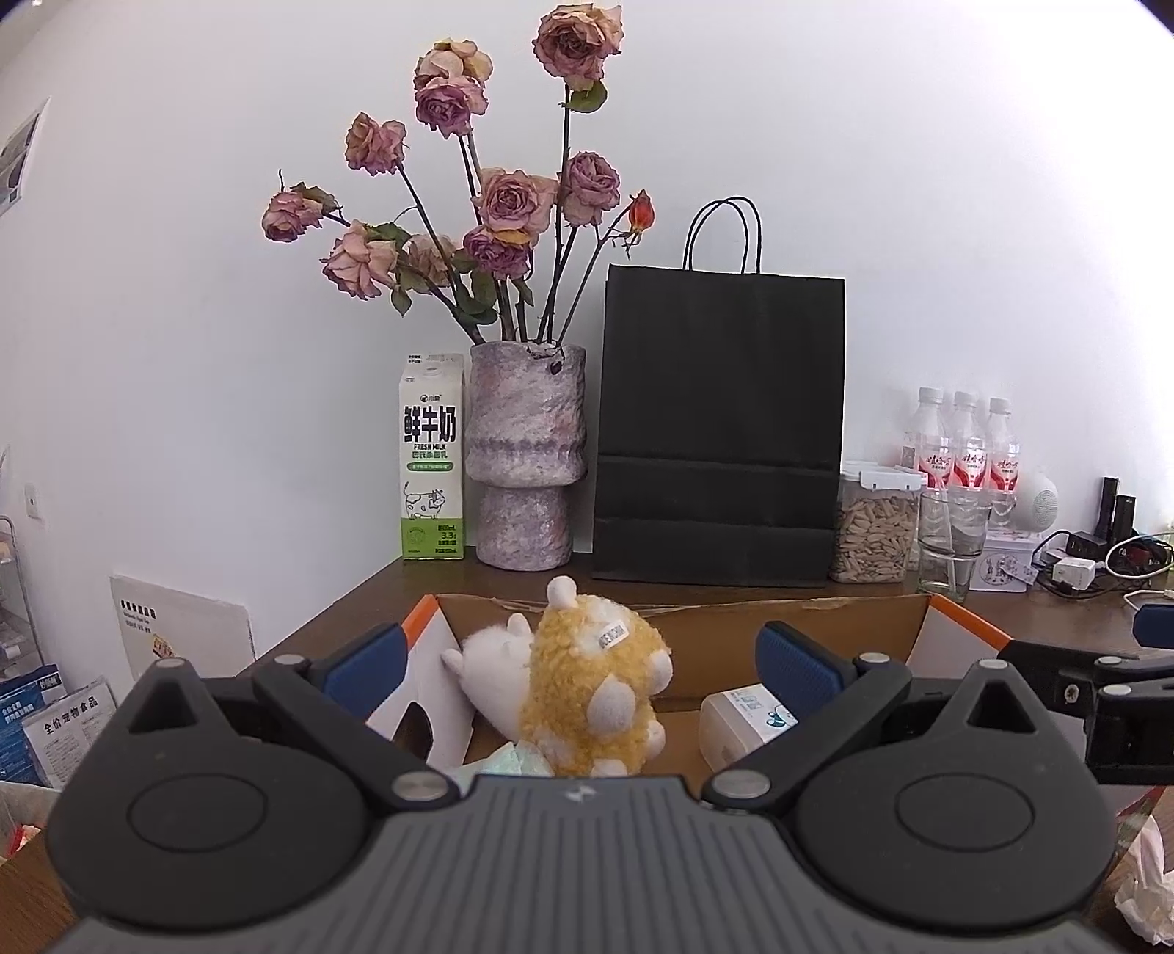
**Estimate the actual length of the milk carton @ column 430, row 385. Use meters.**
Looks like 0.233 meters.

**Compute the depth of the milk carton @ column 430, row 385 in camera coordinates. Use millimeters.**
585 millimeters.

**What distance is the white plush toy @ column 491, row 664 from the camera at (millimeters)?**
Roughly 270 millimeters from the viewpoint.

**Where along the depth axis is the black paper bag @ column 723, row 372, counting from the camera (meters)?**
It's roughly 0.537 meters from the lens.

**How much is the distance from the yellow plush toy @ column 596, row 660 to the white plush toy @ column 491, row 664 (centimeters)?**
It comes to 8.9 centimeters.

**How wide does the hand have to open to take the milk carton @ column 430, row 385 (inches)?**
Somewhere near 2.8 inches.

